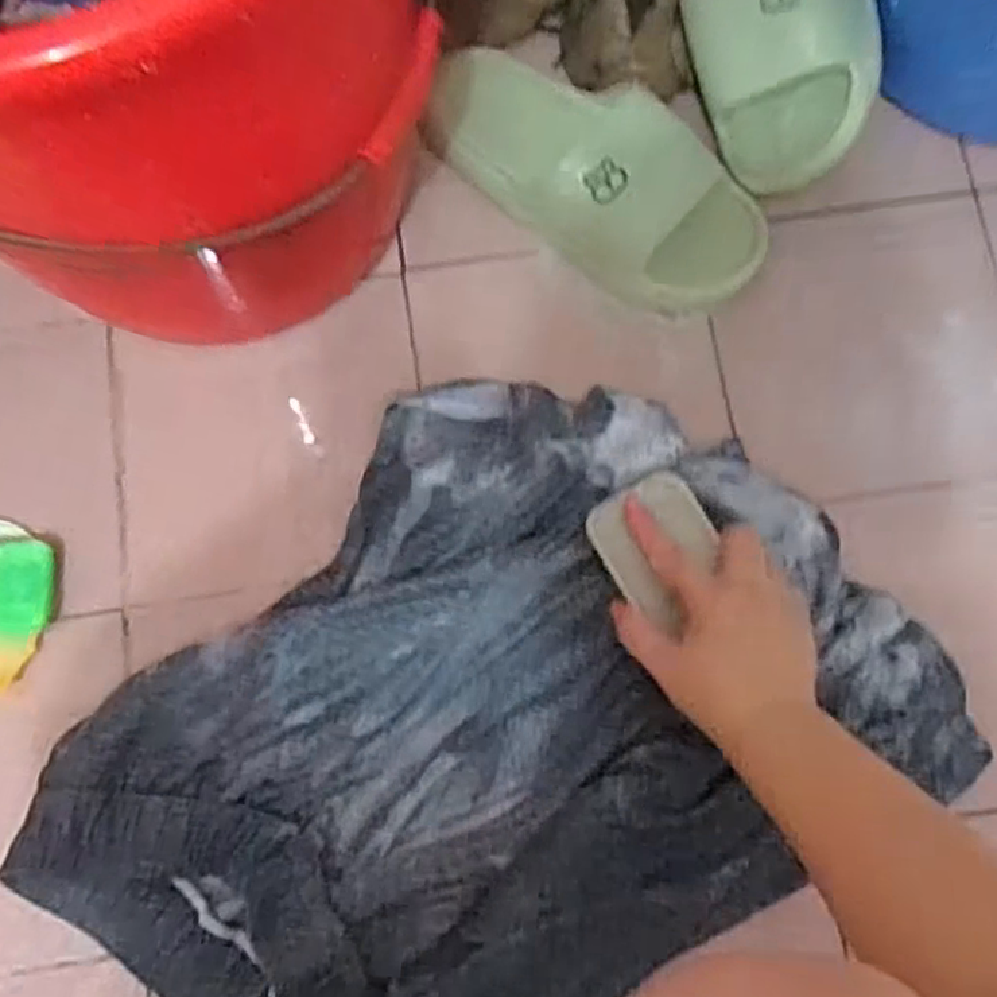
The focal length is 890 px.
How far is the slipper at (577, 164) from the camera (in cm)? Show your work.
Edges: (452, 53), (746, 284)
Actual size across the line of sight ~ 25.1 cm
Size in the image = sqrt((746 - 452)**2 + (284 - 53)**2) = 374 px
Distance = focal length * actual size / size in the image = 890 * 25.1 / 374 = 59.7 cm
